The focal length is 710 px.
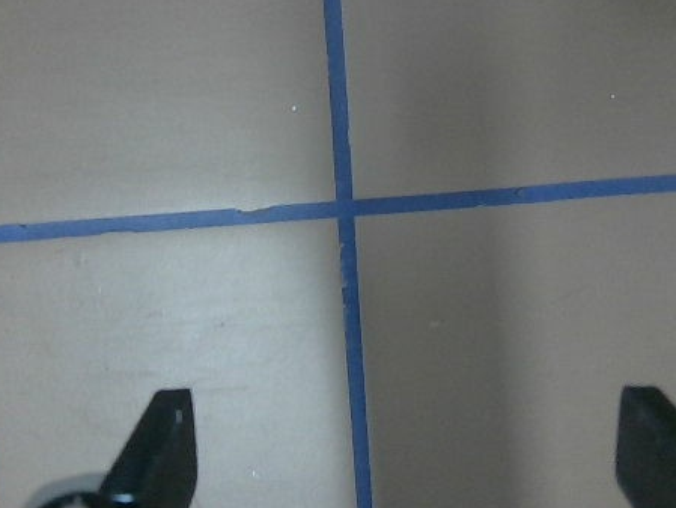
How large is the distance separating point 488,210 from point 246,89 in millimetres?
153

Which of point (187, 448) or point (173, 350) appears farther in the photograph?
point (173, 350)

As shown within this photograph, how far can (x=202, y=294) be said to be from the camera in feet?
1.363

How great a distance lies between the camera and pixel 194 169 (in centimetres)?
40.0

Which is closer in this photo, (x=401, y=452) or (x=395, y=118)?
(x=395, y=118)

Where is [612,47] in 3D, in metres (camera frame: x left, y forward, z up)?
(-0.151, 0.382, 0.114)

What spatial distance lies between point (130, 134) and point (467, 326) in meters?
0.223

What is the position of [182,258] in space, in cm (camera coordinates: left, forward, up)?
(9.0, 41.1, -0.3)

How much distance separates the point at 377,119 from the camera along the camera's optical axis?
0.393 metres

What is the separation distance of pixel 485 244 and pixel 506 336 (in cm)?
5.8

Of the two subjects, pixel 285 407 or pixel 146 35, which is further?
pixel 285 407

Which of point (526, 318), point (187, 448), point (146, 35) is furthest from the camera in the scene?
point (526, 318)

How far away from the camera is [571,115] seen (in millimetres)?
390

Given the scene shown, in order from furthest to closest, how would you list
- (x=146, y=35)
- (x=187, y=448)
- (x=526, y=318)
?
(x=526, y=318) → (x=146, y=35) → (x=187, y=448)

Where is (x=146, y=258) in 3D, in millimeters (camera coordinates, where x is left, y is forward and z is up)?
(111, 411, -3)

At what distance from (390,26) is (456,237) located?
124 mm

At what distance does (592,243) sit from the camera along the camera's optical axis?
405 mm

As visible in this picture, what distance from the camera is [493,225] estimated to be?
404 mm

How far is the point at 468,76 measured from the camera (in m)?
0.387

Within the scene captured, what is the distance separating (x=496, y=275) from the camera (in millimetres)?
410

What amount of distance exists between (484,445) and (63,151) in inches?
11.89

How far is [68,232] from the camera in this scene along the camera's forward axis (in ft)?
1.341

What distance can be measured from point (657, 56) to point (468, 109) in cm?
10.7
